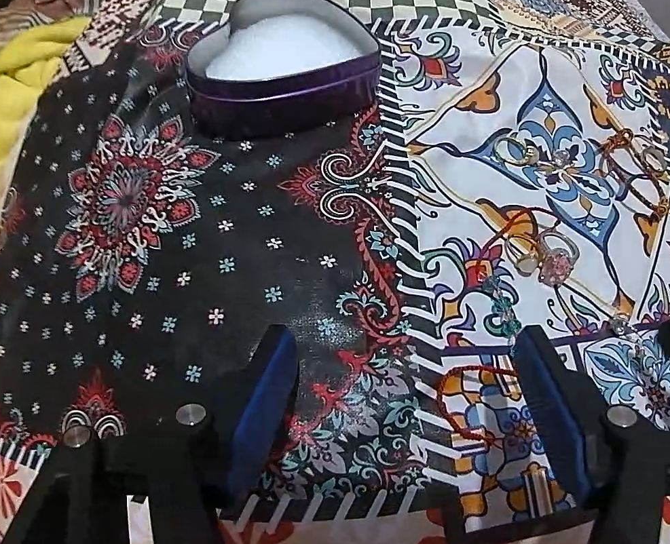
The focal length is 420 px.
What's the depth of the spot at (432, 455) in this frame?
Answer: About 12.5 centimetres
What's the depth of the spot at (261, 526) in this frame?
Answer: About 11.3 centimetres
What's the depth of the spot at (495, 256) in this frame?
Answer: About 16.8 centimetres
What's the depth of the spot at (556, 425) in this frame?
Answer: About 7.9 centimetres
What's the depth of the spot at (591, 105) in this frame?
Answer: About 21.4 centimetres
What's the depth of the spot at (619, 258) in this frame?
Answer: About 17.0 centimetres
